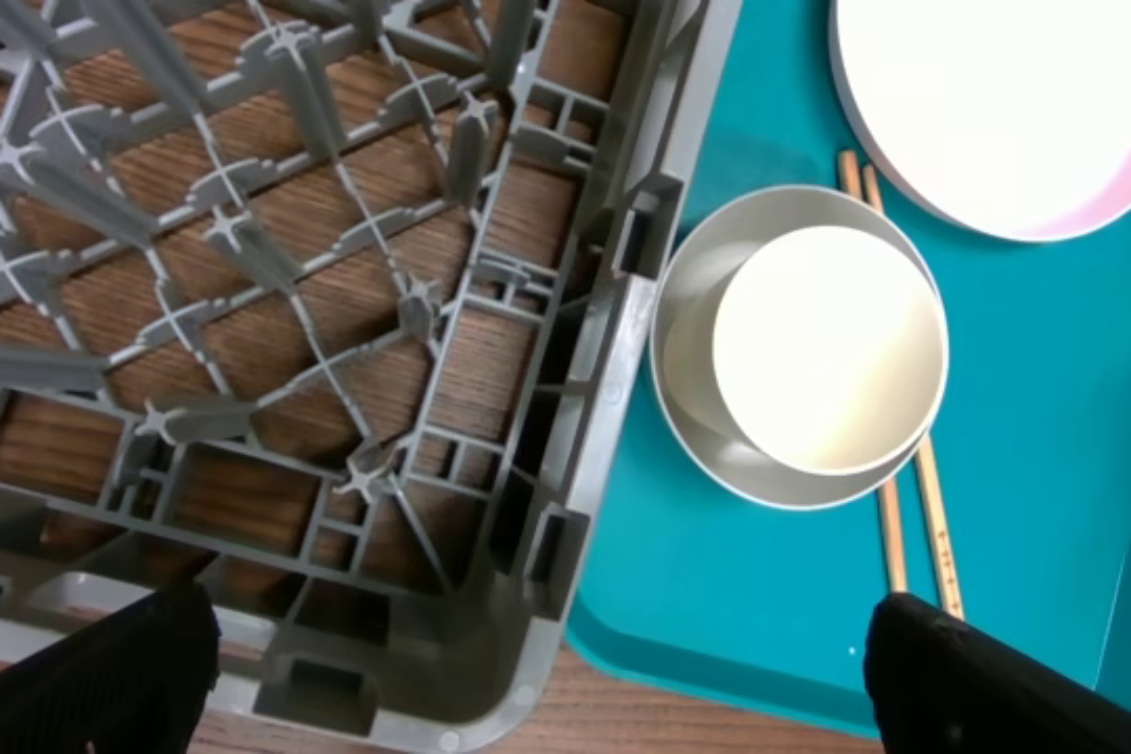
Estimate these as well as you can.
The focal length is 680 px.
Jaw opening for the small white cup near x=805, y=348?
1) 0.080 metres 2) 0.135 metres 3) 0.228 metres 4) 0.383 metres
1
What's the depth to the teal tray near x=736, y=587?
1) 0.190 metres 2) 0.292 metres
2
